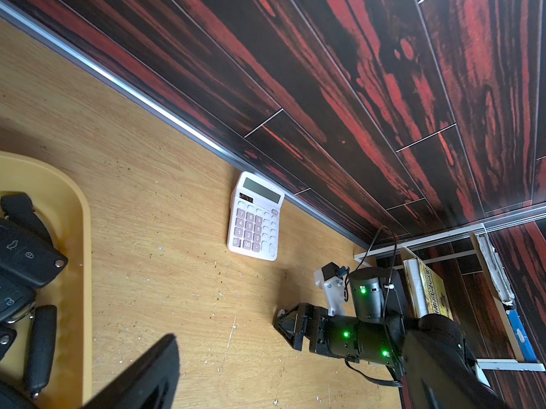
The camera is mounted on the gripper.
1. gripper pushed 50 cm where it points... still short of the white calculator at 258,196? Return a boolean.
false
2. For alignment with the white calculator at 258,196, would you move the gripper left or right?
left
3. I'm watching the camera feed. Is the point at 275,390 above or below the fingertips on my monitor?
below
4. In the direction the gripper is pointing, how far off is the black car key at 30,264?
108 mm
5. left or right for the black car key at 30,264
left
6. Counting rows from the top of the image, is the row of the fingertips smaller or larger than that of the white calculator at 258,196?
larger
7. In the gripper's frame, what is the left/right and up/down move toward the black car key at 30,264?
236 mm left; 49 mm down
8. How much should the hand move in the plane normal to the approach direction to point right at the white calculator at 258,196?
62 mm left; 105 mm down
